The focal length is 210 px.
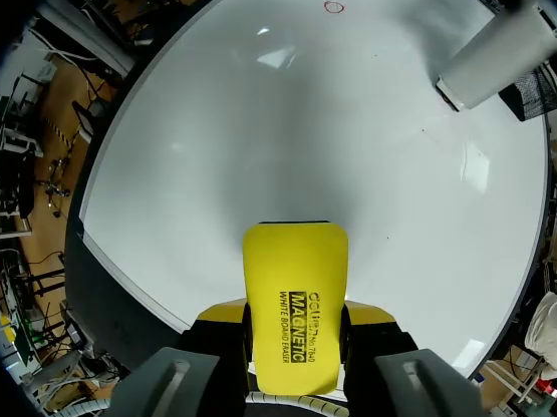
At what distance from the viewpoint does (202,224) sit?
164 millimetres

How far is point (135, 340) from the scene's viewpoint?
0.171 metres

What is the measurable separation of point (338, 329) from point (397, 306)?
0.340 ft

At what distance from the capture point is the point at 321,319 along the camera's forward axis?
0.087 meters

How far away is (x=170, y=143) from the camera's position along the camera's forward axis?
16.8 centimetres

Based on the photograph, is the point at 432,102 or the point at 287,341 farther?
the point at 432,102

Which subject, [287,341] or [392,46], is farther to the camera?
[392,46]

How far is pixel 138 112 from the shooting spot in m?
0.172

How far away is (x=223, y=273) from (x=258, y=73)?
17.4 cm

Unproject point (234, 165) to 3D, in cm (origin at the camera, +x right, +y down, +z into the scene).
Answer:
(-3.5, -3.3, 16.2)

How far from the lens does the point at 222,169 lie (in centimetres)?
16.3

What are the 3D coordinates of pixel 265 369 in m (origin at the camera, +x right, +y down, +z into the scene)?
(-0.009, 0.084, 0.087)

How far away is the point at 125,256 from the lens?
17.1 centimetres

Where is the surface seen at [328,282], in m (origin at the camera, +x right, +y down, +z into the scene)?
(0.022, 0.033, 0.088)

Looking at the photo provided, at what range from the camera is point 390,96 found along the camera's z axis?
151 mm

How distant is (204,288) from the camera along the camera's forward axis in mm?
164

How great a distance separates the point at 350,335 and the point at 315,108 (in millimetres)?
159

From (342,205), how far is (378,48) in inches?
6.71

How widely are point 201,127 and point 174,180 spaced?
5.1 centimetres

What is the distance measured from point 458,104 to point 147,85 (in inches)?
13.38

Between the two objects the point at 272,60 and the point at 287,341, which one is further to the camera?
the point at 272,60
